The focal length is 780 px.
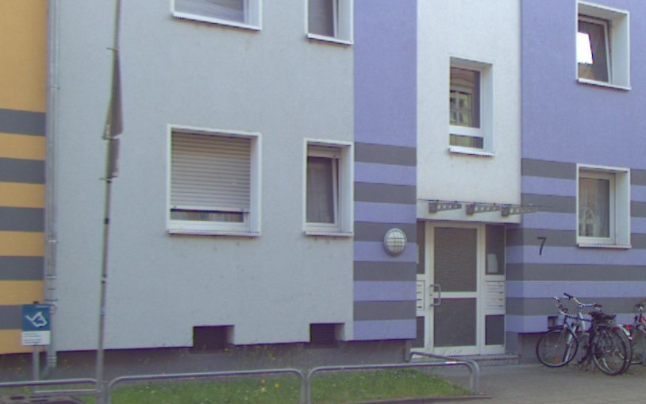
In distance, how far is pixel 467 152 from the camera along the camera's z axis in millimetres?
12513

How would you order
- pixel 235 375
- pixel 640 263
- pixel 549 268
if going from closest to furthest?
pixel 235 375 < pixel 549 268 < pixel 640 263

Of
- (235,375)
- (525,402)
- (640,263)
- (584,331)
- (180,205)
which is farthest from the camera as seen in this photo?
(640,263)

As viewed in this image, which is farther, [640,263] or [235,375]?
[640,263]

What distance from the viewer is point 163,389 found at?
870 centimetres

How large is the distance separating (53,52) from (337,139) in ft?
13.4

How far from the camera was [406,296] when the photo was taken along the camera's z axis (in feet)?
38.8

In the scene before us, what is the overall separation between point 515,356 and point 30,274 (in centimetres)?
757

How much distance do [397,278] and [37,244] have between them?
5.11 meters

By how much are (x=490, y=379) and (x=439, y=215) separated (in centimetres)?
330

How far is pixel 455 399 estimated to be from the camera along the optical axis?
8621 mm

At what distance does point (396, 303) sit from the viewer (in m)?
11.7

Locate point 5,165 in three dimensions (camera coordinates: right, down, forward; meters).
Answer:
(-3.76, -0.40, 9.49)

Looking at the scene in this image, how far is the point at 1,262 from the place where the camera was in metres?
9.40

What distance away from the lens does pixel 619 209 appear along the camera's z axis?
13.9 meters

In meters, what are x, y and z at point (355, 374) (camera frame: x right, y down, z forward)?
(0.42, 2.09, 9.72)

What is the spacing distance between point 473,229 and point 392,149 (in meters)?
2.22

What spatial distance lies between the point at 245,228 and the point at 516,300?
489cm

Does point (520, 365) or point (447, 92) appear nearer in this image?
point (520, 365)

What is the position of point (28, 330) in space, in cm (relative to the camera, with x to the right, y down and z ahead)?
(-336, 142, 903)

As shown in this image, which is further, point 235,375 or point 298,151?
point 298,151

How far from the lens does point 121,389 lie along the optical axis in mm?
8540

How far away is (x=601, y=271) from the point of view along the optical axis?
1359 centimetres
